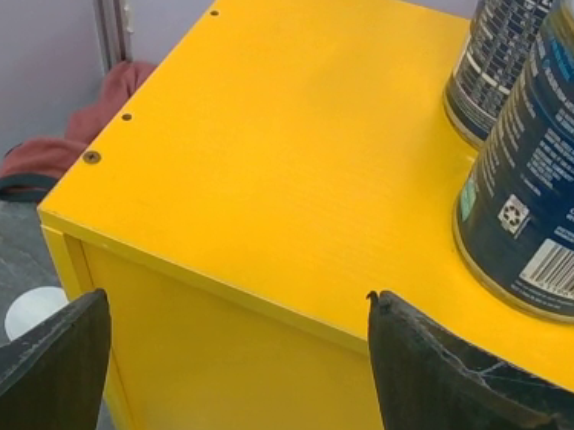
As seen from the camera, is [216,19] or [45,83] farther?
[45,83]

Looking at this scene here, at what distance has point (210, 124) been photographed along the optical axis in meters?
0.298

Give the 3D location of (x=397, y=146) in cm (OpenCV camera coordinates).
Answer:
(5.4, -3.4, 30.1)

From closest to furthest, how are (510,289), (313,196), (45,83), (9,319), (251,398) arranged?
1. (510,289)
2. (313,196)
3. (251,398)
4. (9,319)
5. (45,83)

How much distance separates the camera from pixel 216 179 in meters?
0.276

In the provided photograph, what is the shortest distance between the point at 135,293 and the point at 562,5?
0.689 feet

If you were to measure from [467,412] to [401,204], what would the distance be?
0.644 ft

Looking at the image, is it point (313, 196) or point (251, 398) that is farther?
point (251, 398)

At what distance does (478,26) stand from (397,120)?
0.190ft

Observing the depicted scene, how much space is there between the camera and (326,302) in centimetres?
24.1

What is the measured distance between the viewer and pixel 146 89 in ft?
1.015

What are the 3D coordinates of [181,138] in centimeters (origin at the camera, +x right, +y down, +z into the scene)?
(-5.2, -3.7, 29.0)

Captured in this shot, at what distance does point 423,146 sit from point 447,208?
40mm

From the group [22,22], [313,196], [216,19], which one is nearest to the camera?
[313,196]

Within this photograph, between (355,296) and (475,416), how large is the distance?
0.161 metres

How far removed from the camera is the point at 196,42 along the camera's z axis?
33.8 cm

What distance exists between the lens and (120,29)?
2.614 feet

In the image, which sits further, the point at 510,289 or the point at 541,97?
the point at 510,289

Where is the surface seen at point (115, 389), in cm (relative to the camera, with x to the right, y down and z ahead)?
(-11.7, 11.9, 39.6)

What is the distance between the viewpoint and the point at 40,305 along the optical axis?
0.526m

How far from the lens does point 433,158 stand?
298 millimetres

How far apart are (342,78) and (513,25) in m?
0.096

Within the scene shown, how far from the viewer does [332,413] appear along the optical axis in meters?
0.303
